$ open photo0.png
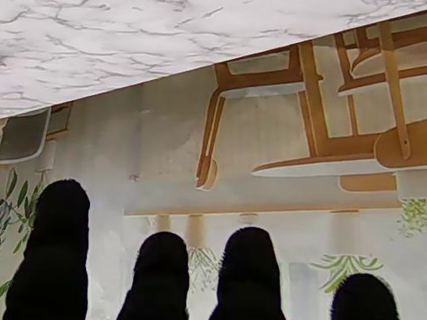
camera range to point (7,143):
98.0 centimetres.
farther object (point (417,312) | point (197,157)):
Point (197,157).
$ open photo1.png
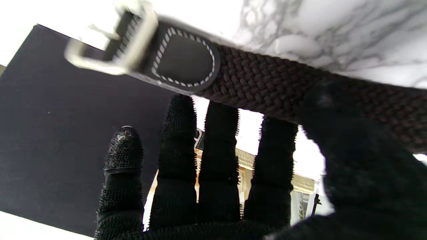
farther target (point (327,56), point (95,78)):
Point (95,78).
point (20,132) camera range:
13.4 centimetres.
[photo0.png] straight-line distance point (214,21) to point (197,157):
33.8 centimetres.
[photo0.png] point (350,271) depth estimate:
60.8 centimetres.
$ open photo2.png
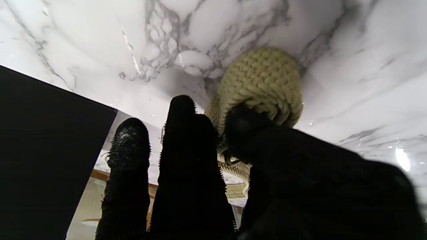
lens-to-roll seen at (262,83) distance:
9.1 centimetres.
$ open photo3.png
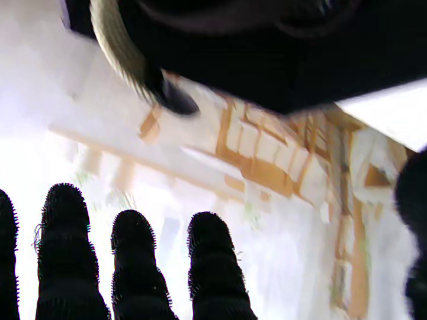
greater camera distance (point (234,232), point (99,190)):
Point (234,232).
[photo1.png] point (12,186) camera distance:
12.8 centimetres.
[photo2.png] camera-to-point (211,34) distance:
9.6 centimetres.
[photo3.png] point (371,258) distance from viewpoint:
114.6 centimetres.
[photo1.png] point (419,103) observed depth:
8.0 centimetres.
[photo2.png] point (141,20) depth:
9.4 centimetres.
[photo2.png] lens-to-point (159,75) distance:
12.9 centimetres.
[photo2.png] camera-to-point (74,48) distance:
11.6 centimetres.
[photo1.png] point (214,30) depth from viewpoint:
9.8 centimetres.
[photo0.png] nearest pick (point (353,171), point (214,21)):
Point (214,21).
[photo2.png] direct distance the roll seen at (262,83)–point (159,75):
7.4 centimetres.
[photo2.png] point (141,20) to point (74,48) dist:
5.7 centimetres.
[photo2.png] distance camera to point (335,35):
8.8 centimetres.
